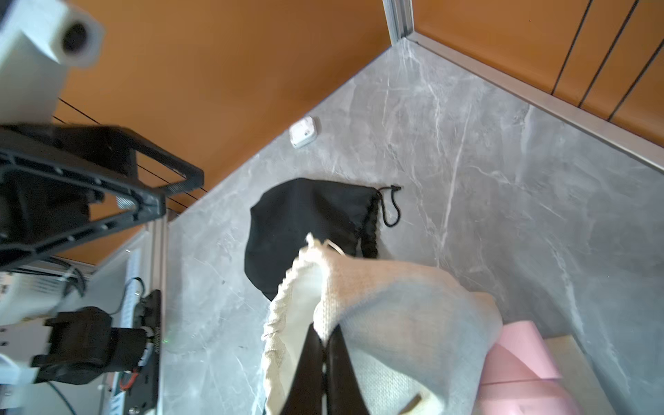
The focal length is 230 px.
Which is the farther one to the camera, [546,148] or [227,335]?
[227,335]

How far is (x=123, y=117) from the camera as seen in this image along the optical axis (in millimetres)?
456

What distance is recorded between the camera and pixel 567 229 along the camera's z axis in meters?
0.25

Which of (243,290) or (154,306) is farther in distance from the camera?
(154,306)

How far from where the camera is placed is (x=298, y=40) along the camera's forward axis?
19.14 inches

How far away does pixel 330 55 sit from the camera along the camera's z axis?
0.53m

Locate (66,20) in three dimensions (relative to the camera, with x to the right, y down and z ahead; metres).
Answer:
(-0.147, -0.097, 0.132)

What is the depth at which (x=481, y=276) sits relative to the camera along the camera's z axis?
266mm

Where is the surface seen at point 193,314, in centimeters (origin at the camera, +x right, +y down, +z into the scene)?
(-24.4, 19.3, 43.1)

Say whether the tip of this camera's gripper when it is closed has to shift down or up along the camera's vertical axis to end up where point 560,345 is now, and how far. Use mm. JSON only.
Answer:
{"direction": "down", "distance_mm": 72}

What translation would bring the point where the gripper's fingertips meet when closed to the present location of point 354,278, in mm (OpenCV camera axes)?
(12, -20, 5)

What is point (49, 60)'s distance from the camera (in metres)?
0.14

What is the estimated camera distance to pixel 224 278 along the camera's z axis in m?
0.44

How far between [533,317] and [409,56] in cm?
45.8

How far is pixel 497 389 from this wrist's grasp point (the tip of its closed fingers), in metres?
0.18

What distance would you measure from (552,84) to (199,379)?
0.67 metres

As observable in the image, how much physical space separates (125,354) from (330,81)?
647mm

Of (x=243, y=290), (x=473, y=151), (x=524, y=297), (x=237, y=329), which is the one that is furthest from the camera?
(x=243, y=290)

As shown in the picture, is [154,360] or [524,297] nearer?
[524,297]

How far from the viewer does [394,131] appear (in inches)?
16.18

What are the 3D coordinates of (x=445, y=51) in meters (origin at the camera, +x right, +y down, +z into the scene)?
(0.232, -0.271, 0.446)

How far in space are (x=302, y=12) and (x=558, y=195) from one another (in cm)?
50.1

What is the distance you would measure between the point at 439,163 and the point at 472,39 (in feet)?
0.78

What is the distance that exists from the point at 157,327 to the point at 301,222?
355mm

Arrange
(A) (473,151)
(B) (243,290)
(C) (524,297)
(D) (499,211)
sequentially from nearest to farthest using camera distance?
1. (C) (524,297)
2. (D) (499,211)
3. (A) (473,151)
4. (B) (243,290)

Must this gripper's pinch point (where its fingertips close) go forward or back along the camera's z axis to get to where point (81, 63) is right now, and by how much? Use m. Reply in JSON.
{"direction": "forward", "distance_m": 0.057}

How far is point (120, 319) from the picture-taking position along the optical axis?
0.50 metres
